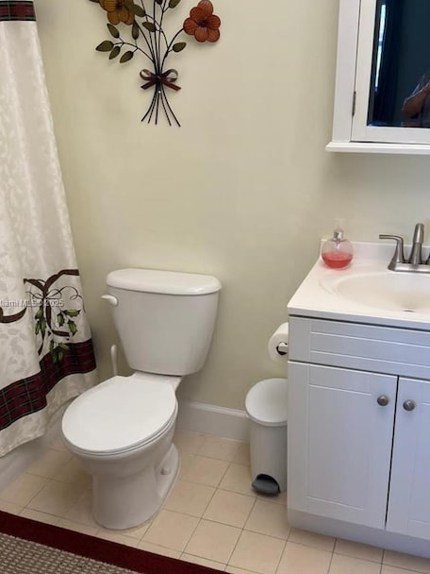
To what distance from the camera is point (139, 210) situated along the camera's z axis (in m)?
2.11

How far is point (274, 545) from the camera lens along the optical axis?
5.84ft

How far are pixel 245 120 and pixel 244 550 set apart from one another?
139 cm

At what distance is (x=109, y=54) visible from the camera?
6.35 feet

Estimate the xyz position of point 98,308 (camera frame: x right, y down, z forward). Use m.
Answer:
(-0.48, 0.09, 2.35)

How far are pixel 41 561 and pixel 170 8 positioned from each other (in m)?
1.79

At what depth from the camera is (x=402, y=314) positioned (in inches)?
57.2

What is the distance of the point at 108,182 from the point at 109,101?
0.29m

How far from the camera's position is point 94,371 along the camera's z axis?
2.39 meters

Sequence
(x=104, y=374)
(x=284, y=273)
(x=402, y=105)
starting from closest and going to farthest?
(x=402, y=105)
(x=284, y=273)
(x=104, y=374)

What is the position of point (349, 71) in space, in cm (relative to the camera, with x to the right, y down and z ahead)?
(39, -62, 161)

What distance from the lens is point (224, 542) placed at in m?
1.80

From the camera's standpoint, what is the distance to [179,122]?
194 centimetres

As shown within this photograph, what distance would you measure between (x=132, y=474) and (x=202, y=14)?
1.47m

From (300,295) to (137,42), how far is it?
40.0 inches

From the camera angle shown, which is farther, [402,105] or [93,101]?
[93,101]

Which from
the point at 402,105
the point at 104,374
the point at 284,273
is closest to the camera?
the point at 402,105

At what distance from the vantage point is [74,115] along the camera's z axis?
2072 mm

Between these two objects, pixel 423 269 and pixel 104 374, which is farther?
pixel 104 374

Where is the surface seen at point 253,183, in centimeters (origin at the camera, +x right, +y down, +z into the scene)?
(13, -35, 192)

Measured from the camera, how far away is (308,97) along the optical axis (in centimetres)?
176

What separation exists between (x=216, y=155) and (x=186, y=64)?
30 cm

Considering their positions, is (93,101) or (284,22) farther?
(93,101)
